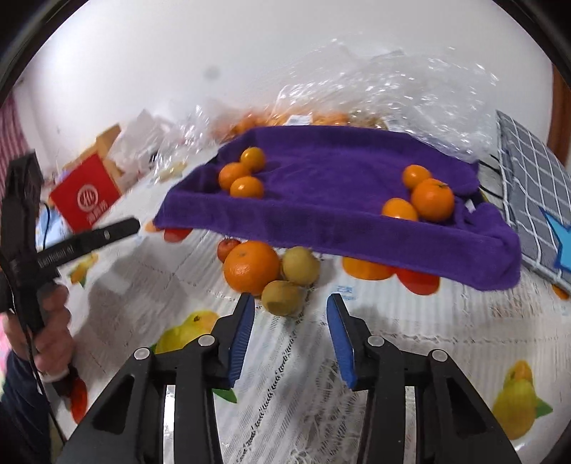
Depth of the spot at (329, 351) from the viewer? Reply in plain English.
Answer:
The spot at (329, 351) lies at roughly 4.8 inches from the camera.
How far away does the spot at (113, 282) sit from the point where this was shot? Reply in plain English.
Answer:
The range from the camera to the spot at (113, 282) is 7.4 inches.
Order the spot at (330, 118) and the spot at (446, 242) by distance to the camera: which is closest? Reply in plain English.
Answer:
Of the spot at (330, 118) and the spot at (446, 242), the lower depth value goes to the spot at (446, 242).
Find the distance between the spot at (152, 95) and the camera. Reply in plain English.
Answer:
The distance from the camera to the spot at (152, 95) is 20.1 inches.
